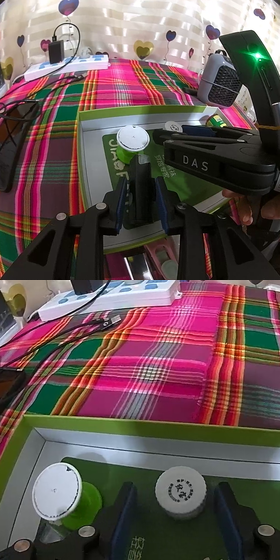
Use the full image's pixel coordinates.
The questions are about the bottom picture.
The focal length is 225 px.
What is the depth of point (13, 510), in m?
0.13
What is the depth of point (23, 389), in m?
0.21
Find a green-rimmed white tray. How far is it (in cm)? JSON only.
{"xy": [175, 444], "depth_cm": 13.3}
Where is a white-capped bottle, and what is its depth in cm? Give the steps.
Location: (181, 492)
Edge pixels: (154, 492), (206, 492)
Apparent size = 206 − 154 = 52 px
Physical size ≈ 2.7 cm
Depth = focal length × physical size / apparent size = 225 × 2.7 / 52 = 11.7 cm
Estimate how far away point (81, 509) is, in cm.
11.7
